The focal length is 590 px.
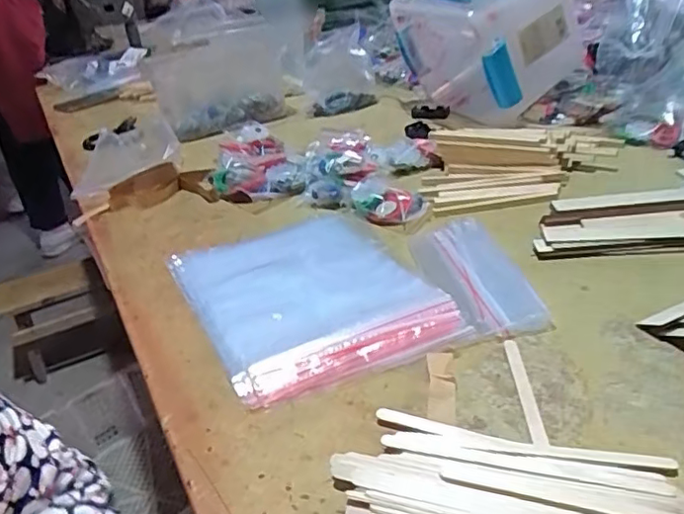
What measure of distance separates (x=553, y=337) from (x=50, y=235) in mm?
2362

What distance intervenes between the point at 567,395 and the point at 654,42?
614 millimetres

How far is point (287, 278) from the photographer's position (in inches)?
22.39

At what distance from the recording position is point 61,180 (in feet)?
7.389

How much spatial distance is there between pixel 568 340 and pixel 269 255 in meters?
0.304

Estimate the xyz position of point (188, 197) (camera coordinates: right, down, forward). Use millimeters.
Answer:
(-202, -79, 772)

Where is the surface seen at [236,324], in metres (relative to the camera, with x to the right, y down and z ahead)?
(-0.089, 0.058, 0.499)

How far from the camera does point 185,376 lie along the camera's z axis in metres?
0.450

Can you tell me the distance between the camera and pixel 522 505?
30.8 centimetres

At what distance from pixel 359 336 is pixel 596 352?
6.85 inches

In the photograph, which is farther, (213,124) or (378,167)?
(213,124)

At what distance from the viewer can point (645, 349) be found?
0.429 m

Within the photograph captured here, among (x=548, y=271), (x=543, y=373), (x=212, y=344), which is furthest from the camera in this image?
(x=548, y=271)

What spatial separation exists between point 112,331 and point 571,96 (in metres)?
1.328

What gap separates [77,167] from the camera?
37.49 inches

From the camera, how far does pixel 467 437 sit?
362 mm

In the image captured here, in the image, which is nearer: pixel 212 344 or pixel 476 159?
pixel 212 344

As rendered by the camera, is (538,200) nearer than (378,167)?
Yes

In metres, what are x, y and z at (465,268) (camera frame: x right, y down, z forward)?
(0.110, 0.010, 0.525)

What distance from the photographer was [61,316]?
1658 mm

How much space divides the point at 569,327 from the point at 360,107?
71.6 centimetres

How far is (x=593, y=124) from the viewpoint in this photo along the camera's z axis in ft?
2.806

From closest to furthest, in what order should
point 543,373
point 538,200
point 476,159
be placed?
point 543,373 < point 538,200 < point 476,159
